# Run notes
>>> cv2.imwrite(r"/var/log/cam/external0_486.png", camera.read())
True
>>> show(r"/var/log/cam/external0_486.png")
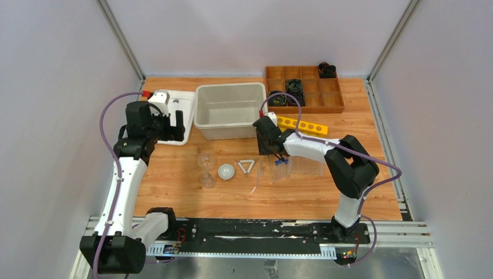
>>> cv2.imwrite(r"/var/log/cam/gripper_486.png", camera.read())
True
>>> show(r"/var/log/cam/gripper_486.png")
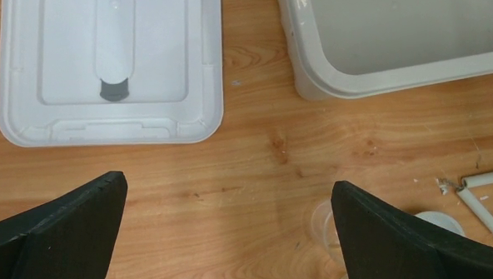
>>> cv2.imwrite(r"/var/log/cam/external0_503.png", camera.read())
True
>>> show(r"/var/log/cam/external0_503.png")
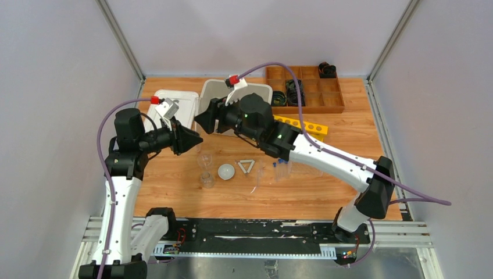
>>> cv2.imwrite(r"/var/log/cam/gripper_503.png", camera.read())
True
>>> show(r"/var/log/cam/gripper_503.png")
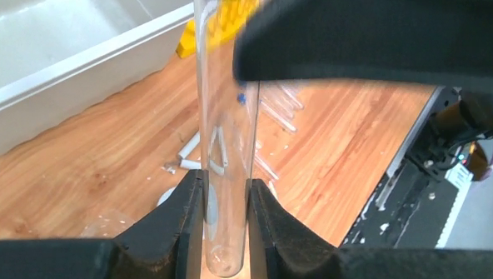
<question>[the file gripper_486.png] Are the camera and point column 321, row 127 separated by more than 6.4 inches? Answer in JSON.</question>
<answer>{"estimate": true}</answer>
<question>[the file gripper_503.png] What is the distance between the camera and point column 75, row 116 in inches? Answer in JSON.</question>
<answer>{"estimate_in": 16.5}</answer>
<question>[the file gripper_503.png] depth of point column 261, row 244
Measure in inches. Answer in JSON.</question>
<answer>{"estimate_in": 3.3}</answer>
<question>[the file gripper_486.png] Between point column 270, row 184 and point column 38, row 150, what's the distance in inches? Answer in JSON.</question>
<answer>{"estimate_in": 9.2}</answer>
